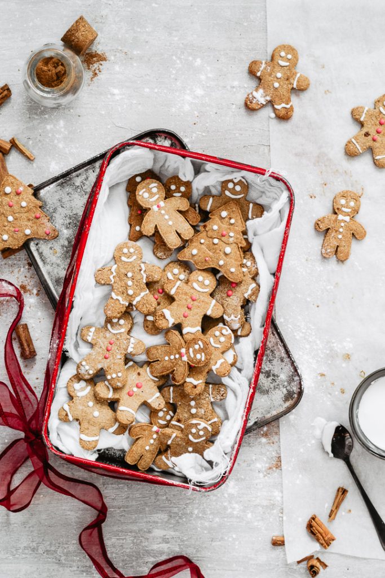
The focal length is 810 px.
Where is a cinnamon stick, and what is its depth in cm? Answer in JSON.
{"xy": [337, 502], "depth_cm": 81.5}
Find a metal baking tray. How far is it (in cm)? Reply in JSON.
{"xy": [57, 258], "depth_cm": 78.7}
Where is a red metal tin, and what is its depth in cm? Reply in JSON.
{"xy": [69, 299], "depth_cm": 73.5}
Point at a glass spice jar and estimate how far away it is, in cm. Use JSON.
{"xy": [67, 76], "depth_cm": 78.6}
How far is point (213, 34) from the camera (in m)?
0.817
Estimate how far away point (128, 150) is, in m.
0.738
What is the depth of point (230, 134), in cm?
81.6
